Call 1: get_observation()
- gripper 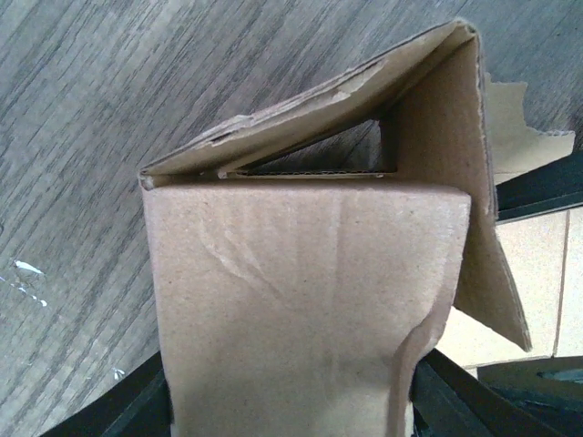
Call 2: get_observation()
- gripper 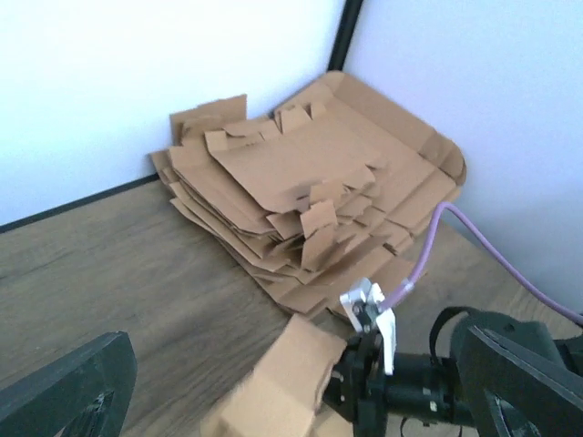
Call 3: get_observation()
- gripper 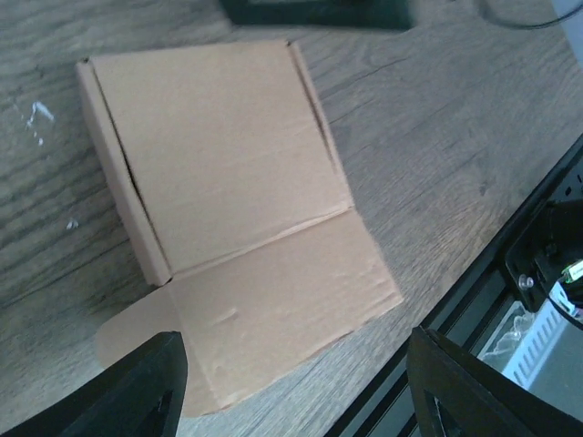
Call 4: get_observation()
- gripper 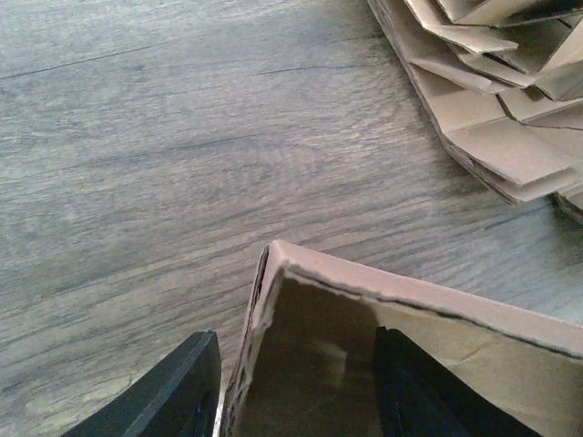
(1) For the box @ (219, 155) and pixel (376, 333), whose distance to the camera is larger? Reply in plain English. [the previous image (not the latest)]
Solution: Pixel (376, 333) sits farther back.
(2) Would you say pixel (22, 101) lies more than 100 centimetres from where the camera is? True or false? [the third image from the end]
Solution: False
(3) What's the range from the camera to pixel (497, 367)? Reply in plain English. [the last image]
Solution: Its depth is about 9.4 centimetres.
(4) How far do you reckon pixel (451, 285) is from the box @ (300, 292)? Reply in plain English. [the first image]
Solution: Approximately 2.9 centimetres.
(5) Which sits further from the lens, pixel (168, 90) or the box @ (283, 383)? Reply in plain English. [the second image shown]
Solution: Pixel (168, 90) is farther.
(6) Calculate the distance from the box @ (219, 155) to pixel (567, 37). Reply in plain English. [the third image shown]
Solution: Just about 57.1 centimetres.
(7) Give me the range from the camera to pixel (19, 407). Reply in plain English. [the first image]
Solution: Its depth is about 16.7 centimetres.
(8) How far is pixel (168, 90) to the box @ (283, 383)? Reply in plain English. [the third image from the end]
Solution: approx 54.2 centimetres
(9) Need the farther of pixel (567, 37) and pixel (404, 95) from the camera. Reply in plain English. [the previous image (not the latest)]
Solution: Pixel (567, 37) is further away.
